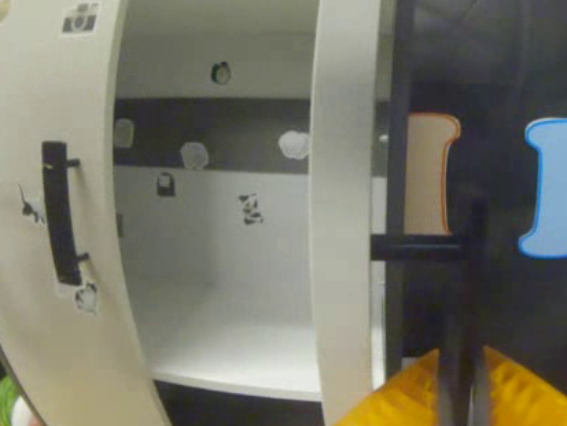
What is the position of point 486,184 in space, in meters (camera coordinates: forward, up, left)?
(0.529, 0.040, -0.263)

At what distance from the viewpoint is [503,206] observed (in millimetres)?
527

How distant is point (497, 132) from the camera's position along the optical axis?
0.513 meters

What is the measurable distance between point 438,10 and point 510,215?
334 mm

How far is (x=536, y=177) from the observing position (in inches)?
19.82

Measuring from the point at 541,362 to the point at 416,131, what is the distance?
43.8 centimetres

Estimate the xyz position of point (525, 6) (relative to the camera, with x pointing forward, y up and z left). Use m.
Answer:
(0.475, 0.326, -0.311)

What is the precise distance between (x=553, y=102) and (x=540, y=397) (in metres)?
0.529

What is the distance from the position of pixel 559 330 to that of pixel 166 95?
63.9 cm

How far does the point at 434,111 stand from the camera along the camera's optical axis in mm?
530

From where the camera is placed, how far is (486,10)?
1.610 feet

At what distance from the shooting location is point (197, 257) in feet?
1.665

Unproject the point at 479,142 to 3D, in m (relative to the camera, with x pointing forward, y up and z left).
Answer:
(0.523, 0.104, -0.252)

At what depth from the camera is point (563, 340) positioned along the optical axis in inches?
21.00

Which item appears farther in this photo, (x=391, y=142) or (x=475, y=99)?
(x=475, y=99)

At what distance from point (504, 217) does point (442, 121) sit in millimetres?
169

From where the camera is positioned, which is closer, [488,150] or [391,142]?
[391,142]

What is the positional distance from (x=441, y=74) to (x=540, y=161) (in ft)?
0.616

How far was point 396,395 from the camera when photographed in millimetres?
113

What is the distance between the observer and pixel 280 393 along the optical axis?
27.5cm
